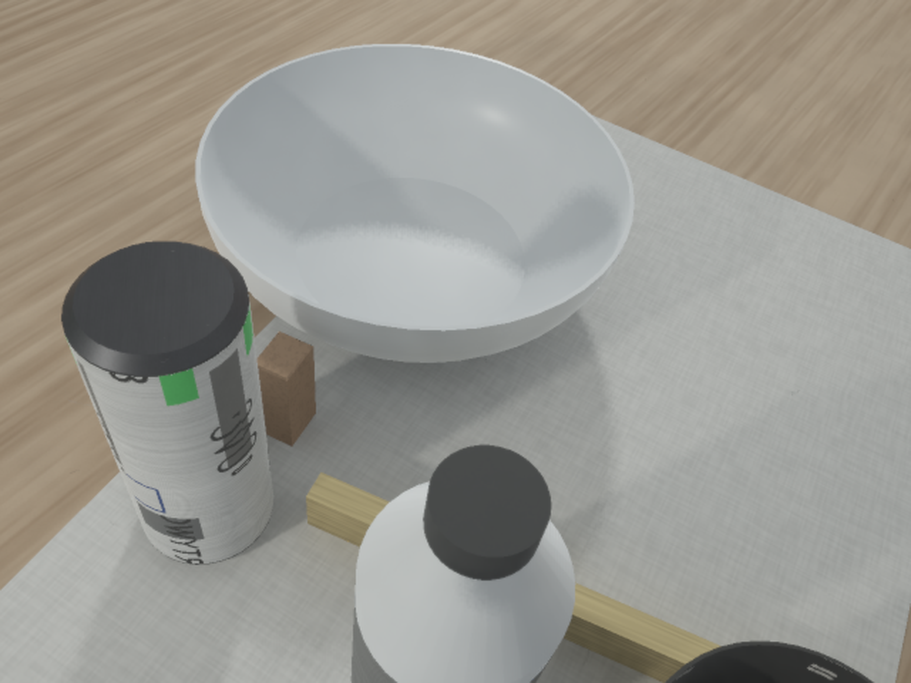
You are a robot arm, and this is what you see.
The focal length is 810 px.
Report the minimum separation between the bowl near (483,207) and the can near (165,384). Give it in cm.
4.3

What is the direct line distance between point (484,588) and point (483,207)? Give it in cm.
30.5

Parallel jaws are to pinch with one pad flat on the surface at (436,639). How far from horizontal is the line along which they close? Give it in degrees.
32

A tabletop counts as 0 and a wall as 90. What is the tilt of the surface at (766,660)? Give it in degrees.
90

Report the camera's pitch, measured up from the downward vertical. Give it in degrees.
40

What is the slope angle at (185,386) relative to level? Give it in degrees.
90

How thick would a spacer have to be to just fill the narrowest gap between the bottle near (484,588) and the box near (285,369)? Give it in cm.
8.8

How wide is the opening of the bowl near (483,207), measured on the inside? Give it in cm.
20.7

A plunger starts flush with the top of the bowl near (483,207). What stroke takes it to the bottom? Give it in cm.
6.0

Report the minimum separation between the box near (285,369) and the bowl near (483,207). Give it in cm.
0.8

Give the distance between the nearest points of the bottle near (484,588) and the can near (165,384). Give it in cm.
5.9

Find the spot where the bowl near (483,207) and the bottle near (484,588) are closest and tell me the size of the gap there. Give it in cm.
8.7

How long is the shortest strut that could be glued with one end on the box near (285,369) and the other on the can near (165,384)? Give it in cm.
1.5

